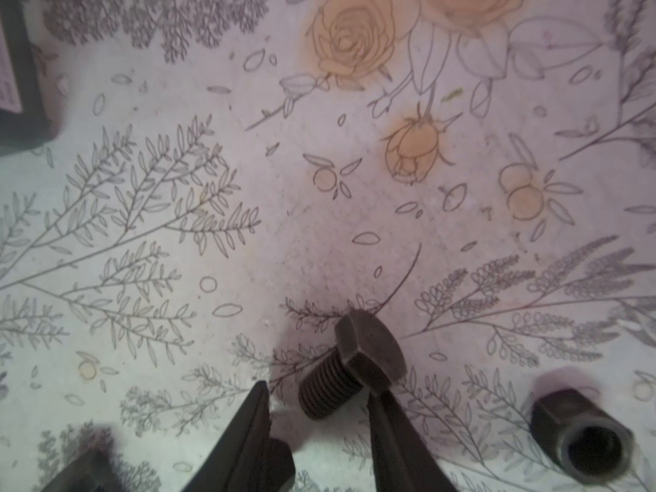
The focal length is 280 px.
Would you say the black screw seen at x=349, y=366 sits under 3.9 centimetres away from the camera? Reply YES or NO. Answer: NO
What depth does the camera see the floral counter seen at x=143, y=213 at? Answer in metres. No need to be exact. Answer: around 0.10 metres
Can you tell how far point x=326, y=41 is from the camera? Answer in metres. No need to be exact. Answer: around 0.09 metres
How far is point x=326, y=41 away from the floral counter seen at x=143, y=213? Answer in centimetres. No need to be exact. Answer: around 9 centimetres
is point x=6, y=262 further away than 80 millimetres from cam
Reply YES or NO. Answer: YES
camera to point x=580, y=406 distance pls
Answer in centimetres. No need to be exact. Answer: around 9 centimetres
